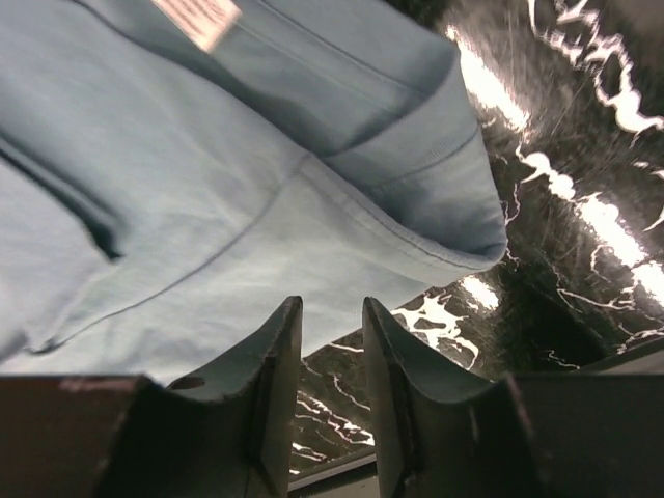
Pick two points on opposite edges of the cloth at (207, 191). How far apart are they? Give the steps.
Physical size ≈ 20.4 cm
Endpoints: (49, 191), (495, 191)
Size in the image = 495 − 49 = 446 px
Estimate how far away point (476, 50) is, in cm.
13.7
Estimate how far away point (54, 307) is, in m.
0.239
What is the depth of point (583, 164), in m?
0.158
